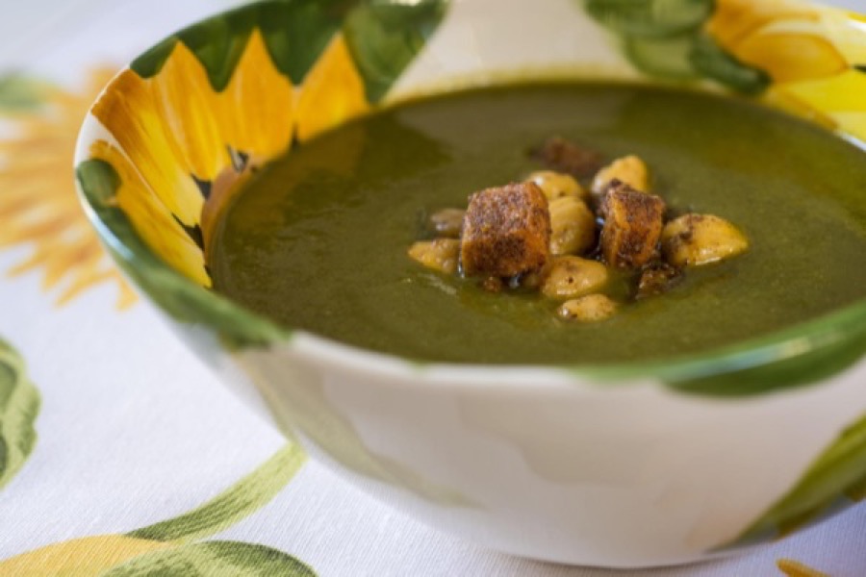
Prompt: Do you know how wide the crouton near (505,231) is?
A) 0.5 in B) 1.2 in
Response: A

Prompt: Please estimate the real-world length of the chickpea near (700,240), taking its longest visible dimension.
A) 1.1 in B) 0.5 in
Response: B

